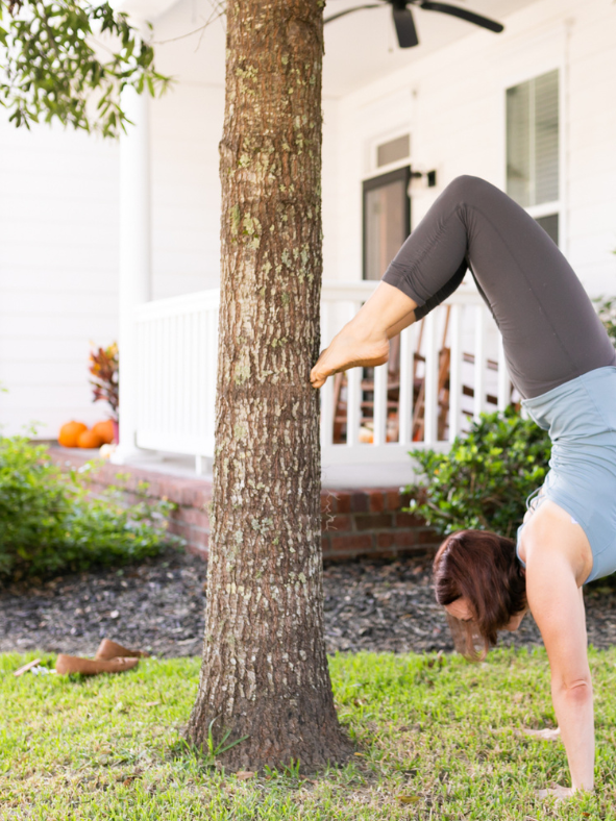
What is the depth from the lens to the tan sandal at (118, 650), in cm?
299.4
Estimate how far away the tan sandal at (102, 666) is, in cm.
283.6
